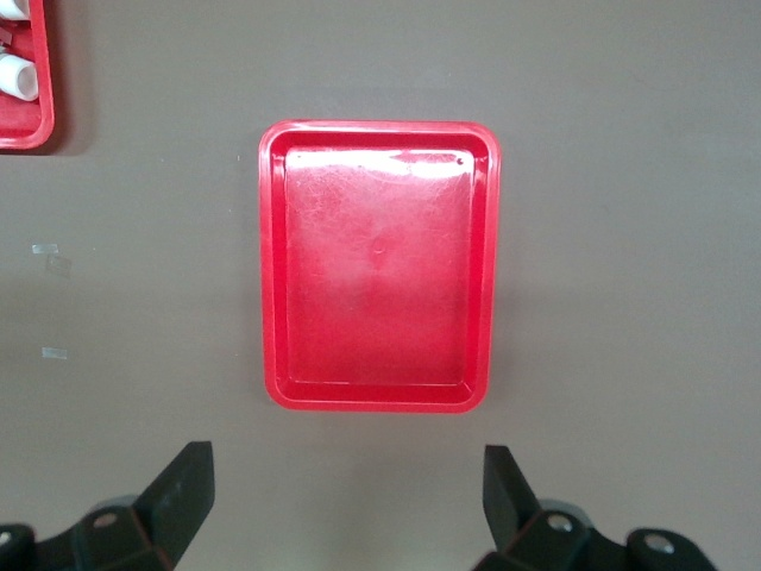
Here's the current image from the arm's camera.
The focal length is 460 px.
From the image, the width of the tray at 378,268 is estimated at 264 millimeters.
